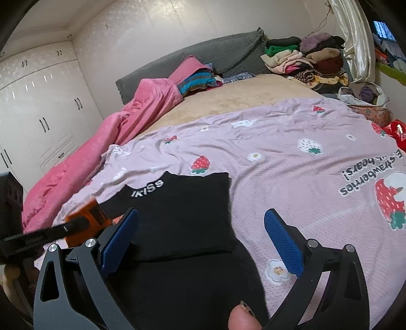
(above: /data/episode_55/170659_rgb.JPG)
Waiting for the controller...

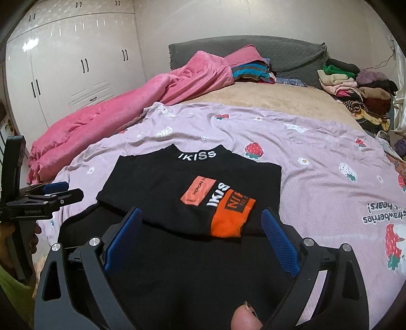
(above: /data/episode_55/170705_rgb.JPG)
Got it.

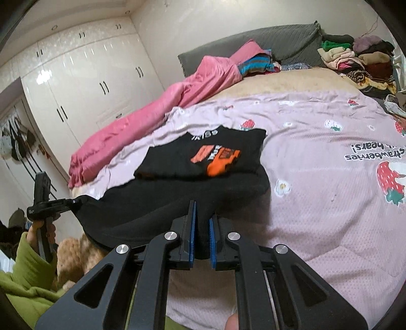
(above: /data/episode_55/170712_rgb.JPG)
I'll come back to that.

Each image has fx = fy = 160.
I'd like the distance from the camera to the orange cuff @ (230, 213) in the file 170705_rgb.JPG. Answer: 0.231 meters
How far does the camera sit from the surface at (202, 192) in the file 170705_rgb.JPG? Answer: 0.278 meters
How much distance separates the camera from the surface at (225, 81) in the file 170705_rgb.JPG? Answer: 1.198 meters
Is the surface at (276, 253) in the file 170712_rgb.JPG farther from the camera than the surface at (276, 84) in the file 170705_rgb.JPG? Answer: No
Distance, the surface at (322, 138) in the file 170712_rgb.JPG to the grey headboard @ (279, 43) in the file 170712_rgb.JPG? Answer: 1.859 meters
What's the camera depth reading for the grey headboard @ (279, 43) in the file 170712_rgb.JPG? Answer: 1.267 meters
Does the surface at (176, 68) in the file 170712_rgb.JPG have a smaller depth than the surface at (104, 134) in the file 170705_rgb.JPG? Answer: No
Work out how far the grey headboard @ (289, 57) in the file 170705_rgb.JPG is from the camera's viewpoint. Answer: 1.268 meters
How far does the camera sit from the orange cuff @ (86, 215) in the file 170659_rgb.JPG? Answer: 0.168 meters
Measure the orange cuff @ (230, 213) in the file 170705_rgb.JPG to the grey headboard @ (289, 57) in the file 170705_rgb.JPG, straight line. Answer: 1.981 meters
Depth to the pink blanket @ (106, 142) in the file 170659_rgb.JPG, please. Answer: 0.756 meters
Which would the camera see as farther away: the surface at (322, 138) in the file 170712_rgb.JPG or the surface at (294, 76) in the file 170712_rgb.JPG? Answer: The surface at (294, 76) in the file 170712_rgb.JPG
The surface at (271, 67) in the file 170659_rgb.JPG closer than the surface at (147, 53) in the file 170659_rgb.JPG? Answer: Yes
